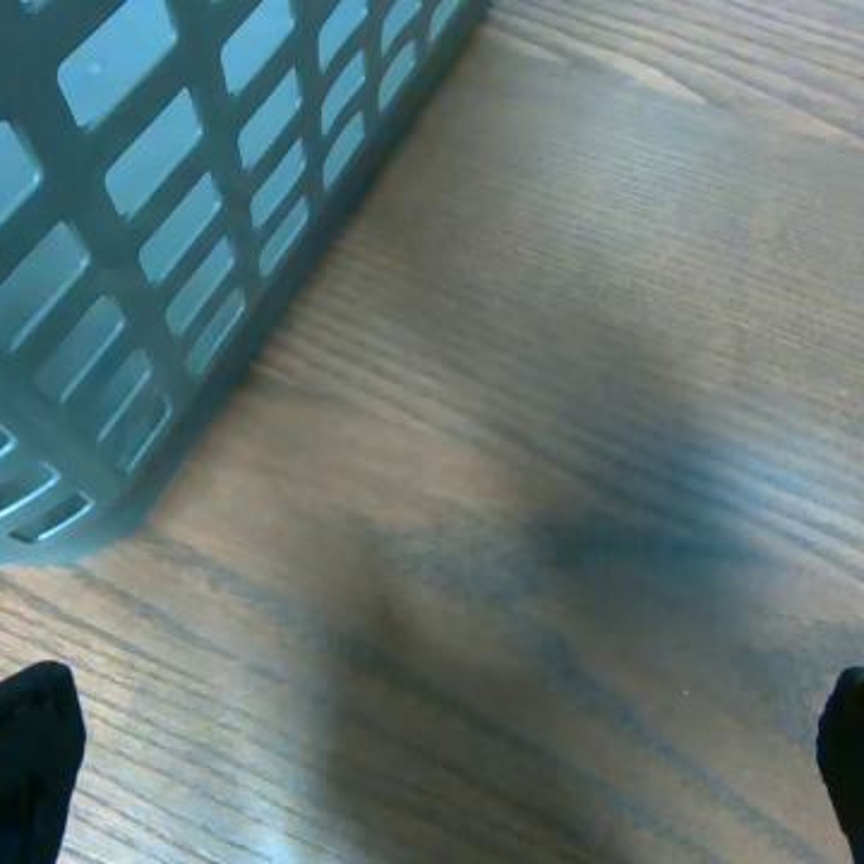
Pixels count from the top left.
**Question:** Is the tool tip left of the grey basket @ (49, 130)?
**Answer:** No.

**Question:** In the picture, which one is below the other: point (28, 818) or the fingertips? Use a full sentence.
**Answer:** Point (28, 818) appears below the fingertips in the picture.

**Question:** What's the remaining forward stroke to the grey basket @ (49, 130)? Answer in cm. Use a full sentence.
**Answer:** Only counting the approach direction, the grey basket @ (49, 130) is forward of the fingertip plane by 5.5 centimeters.

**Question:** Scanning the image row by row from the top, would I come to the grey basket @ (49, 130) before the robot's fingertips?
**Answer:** Yes.

